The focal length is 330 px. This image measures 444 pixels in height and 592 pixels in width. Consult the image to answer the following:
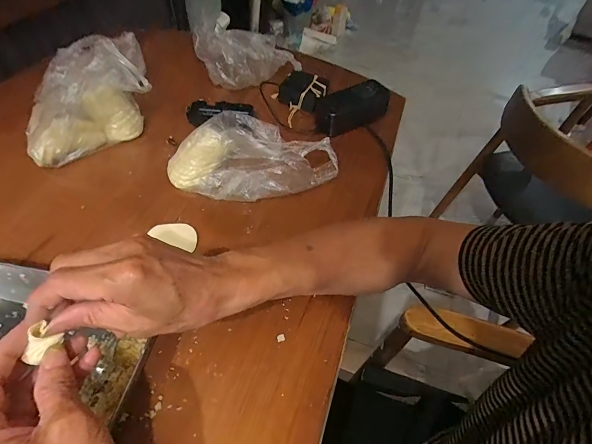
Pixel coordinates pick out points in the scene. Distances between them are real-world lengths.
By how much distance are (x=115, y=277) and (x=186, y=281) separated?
4.9 centimetres

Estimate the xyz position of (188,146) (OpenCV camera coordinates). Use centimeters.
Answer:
(-15.6, -10.9, 48.4)

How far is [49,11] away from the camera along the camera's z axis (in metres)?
0.834

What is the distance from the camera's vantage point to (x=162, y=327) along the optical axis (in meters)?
0.256

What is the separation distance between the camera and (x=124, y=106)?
53.1cm

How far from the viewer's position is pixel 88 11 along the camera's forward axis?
88.6cm

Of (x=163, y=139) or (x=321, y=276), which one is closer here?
(x=321, y=276)

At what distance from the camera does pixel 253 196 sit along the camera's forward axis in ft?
1.537

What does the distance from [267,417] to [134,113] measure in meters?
0.496

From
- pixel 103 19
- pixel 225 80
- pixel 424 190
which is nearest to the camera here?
pixel 225 80

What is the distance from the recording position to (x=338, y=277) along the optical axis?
0.347m

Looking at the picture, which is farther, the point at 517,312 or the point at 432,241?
the point at 432,241

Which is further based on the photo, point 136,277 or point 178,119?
point 178,119

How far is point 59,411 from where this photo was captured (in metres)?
0.209

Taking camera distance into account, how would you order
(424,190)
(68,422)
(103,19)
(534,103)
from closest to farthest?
1. (68,422)
2. (103,19)
3. (534,103)
4. (424,190)

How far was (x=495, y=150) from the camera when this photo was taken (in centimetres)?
132.2

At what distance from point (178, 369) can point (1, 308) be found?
0.209 metres

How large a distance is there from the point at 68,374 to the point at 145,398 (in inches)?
3.71

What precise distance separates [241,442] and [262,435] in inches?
0.77

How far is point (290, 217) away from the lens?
473mm

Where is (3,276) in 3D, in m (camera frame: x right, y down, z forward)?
(-0.312, 0.058, 0.356)

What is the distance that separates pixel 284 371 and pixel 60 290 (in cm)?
21.2

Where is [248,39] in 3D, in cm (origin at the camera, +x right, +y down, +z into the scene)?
(-8.2, -31.4, 57.6)
